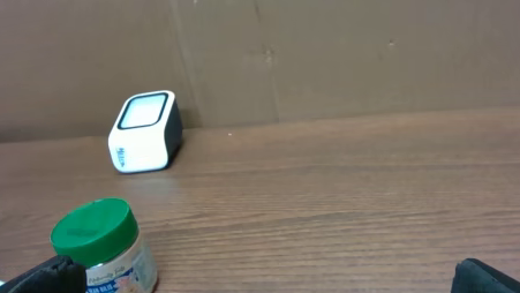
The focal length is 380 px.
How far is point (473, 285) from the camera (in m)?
0.085
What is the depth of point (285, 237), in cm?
38.3
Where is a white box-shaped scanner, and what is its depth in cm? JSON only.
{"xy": [144, 141], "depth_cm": 54.9}
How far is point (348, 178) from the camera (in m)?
0.461
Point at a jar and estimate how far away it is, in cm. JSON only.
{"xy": [96, 234], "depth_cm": 29.9}
